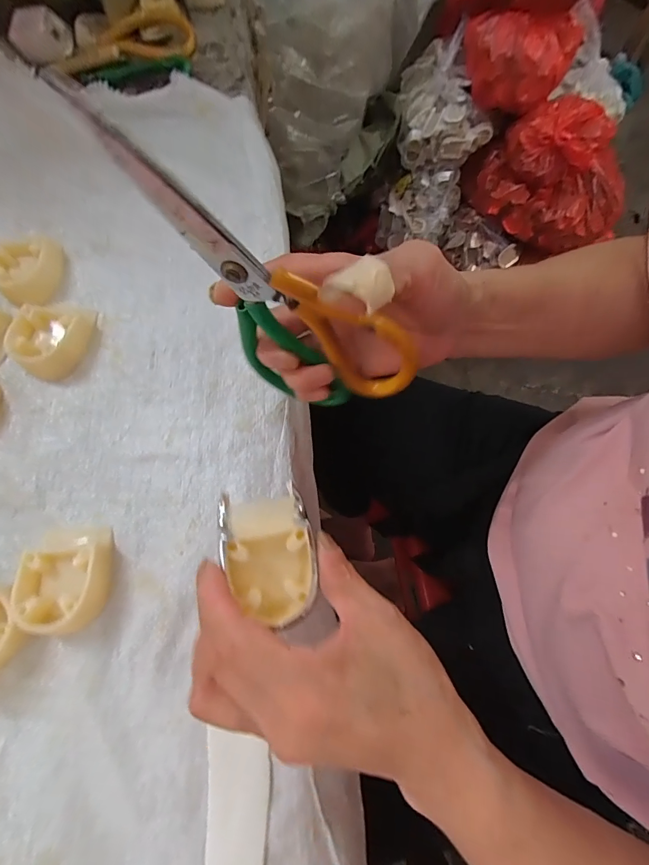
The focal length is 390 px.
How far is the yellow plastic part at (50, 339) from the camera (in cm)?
28.7
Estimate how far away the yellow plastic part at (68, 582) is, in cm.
23.9
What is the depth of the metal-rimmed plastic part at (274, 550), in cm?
19.8
